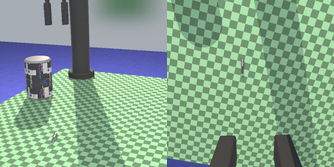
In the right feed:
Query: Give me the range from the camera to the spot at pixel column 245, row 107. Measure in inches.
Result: approx. 13.4 inches
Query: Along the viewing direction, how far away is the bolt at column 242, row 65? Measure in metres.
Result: approx. 0.305 metres
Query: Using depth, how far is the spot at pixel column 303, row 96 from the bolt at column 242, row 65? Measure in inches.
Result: approx. 5.9 inches
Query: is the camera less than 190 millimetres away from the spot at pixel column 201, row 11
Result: no
